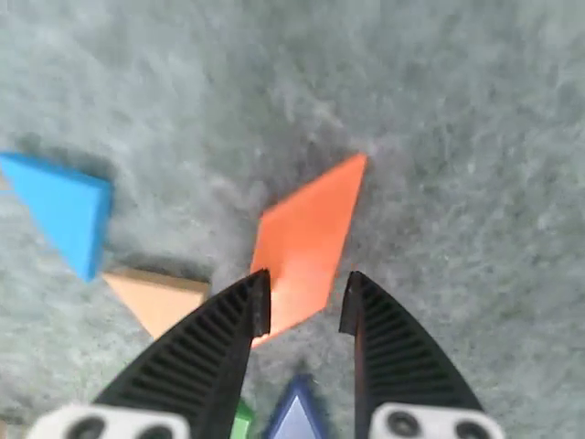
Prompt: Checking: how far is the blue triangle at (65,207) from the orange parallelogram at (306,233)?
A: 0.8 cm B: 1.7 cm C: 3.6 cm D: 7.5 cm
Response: D

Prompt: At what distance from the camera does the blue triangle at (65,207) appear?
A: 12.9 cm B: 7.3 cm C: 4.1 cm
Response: A

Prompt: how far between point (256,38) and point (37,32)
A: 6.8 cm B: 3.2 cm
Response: A

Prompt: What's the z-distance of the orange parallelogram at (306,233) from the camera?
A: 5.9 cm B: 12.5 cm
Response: B

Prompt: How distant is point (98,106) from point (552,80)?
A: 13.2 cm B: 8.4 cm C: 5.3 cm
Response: A

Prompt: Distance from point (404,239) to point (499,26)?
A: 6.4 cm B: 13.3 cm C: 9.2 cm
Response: A

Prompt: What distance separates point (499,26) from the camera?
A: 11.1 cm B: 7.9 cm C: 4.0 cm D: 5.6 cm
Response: A

